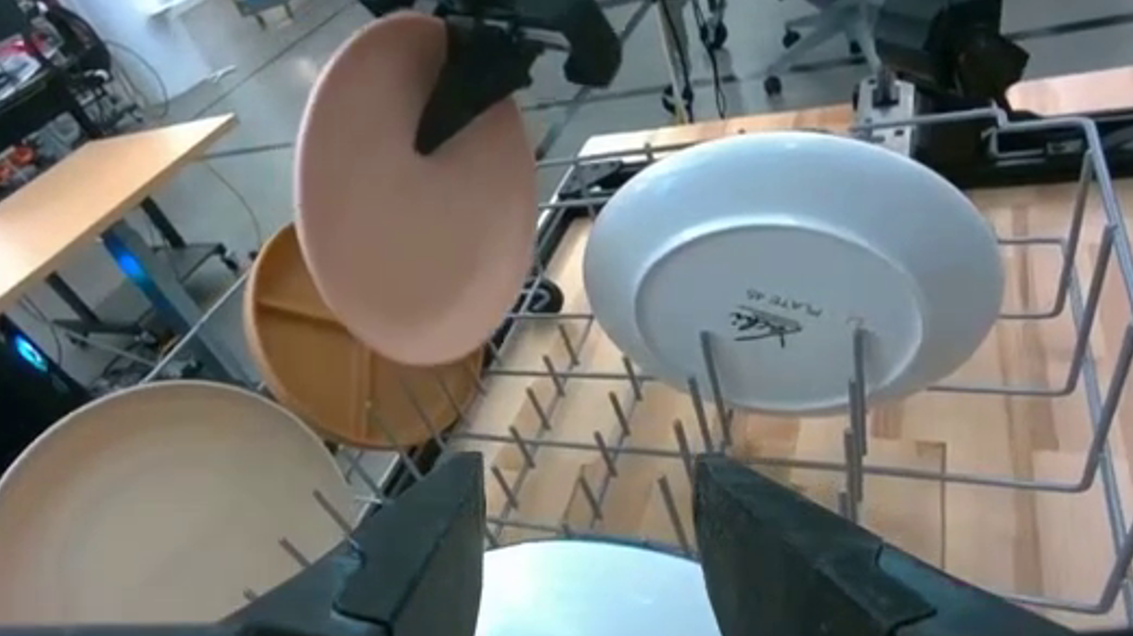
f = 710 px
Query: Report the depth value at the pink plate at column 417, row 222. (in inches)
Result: 17.1
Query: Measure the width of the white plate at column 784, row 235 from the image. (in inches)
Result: 7.5
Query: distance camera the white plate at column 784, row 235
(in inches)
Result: 12.2
